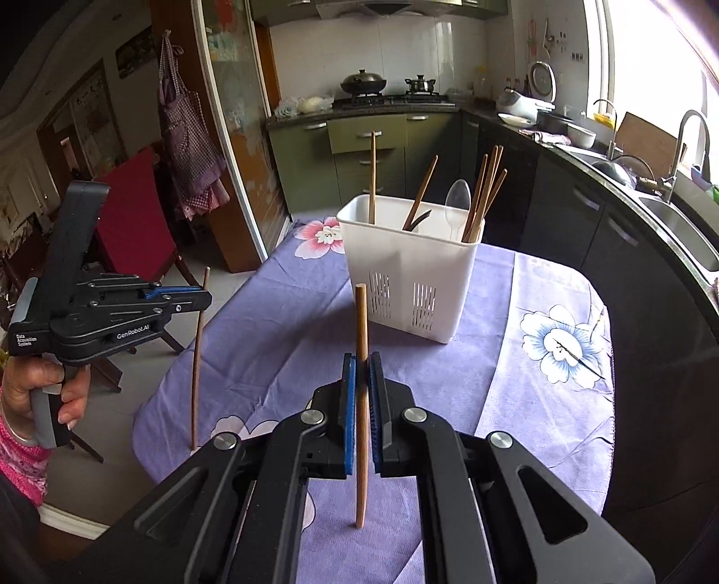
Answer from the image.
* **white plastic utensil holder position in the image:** 404,279
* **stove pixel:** 386,101
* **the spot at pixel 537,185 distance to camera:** 89 cm
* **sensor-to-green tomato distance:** not in the image
